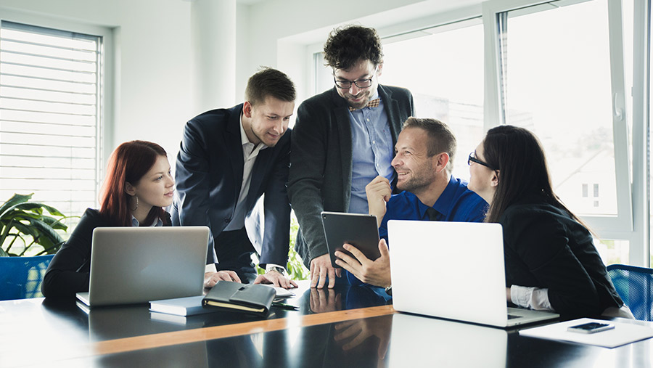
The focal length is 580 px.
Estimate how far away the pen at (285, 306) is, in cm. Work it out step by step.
Opposite edges: (272, 303), (299, 309)
True size across the line of sight: about 8.5 cm
Size in pixels = sqrt((299 - 272)^2 + (309 - 303)^2) = 28 px
Distance = focal length * true size / size in pixels = 580 * 8.5 / 28 = 176.1 cm
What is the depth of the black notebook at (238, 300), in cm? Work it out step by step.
Opposite edges: (206, 293), (273, 303)
True size across the line of sight: about 20.1 cm
Size in pixels = sqrt((273 - 206)^2 + (303 - 293)^2) = 68 px
Distance = focal length * true size / size in pixels = 580 * 20.1 / 68 = 171.4 cm
